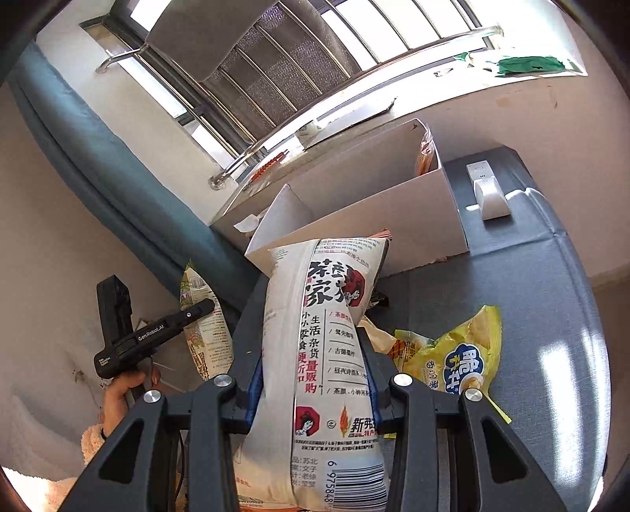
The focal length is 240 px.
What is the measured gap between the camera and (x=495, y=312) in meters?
0.15

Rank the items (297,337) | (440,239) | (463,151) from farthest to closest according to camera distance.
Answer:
(463,151) > (440,239) > (297,337)

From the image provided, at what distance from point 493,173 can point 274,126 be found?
2.906 ft

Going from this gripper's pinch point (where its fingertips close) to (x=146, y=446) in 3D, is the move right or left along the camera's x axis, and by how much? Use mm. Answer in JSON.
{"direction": "left", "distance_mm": 45}

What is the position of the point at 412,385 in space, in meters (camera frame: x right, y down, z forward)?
(0.035, 0.039, 0.071)

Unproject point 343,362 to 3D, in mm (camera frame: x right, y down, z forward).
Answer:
(11, 31, 79)

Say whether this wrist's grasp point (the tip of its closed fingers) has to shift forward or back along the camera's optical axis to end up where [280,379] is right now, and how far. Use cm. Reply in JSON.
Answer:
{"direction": "back", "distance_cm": 5.1}

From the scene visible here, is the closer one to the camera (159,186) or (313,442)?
(313,442)

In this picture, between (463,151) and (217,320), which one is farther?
(463,151)

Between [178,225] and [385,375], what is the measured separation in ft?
2.48

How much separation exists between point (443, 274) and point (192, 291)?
1.002 ft

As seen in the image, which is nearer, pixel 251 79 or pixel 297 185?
pixel 297 185

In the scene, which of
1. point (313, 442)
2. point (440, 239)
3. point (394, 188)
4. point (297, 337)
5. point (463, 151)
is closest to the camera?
point (313, 442)

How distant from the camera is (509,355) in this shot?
15.5 cm

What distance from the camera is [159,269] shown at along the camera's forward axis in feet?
2.49

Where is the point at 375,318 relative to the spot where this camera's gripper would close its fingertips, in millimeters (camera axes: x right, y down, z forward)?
(78, 20, 157)

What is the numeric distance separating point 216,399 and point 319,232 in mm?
235

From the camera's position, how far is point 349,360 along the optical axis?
0.08 metres

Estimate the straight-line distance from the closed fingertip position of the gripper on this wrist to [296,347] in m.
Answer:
0.05

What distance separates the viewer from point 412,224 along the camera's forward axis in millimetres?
243

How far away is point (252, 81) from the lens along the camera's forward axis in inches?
28.51

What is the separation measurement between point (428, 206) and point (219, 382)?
9.29 inches

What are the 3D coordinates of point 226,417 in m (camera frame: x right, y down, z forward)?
(-0.027, 0.046, 0.063)

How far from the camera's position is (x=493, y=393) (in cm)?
14.5

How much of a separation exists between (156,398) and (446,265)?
301 millimetres

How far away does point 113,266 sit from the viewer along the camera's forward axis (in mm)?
826

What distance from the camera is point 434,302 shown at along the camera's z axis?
0.24 meters
